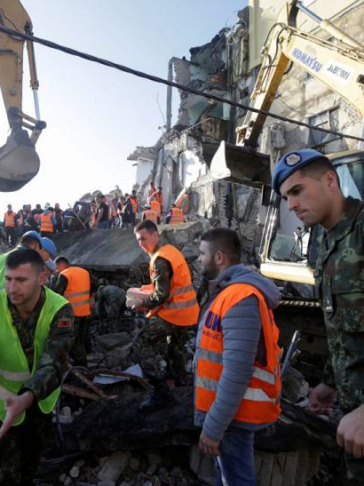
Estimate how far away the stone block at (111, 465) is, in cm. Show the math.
Edges: (121, 451), (105, 482)
Real size ~ 29.9 cm
Size in pixels = sqrt((121 - 105)**2 + (482 - 451)**2) = 35 px
Focal length ~ 360 px
Distance from the camera = focal length * real size / size in pixels = 360 * 29.9 / 35 = 307.5 cm
